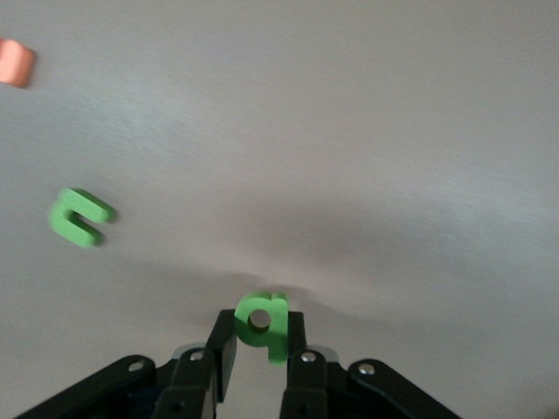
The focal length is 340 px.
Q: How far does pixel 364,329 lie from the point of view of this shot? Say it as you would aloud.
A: Eighteen centimetres.
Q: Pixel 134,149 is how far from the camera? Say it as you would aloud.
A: Seventeen centimetres.
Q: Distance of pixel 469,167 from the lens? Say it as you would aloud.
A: Seventeen centimetres.
